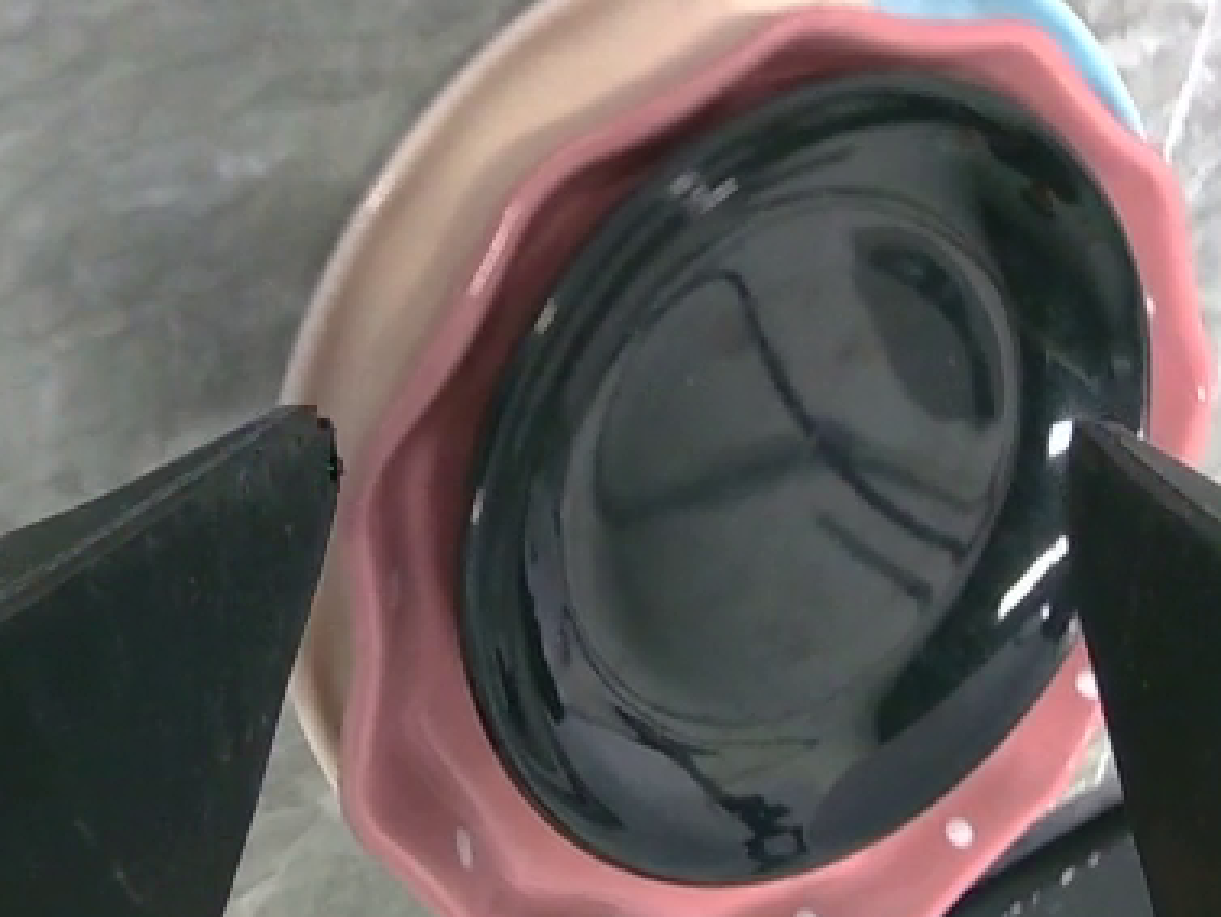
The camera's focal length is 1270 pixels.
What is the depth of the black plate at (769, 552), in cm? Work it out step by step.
Actual size ≈ 14.4 cm
Opposite edges: (667, 877), (925, 79)
Size in pixels = sqrt((925 - 667)^2 + (877 - 79)^2) = 839 px
Distance from the camera = focal length * actual size / size in pixels = 1270 * 14.4 / 839 = 21.8 cm
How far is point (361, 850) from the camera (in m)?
0.23
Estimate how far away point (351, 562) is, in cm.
18.4
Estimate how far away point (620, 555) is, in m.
0.21
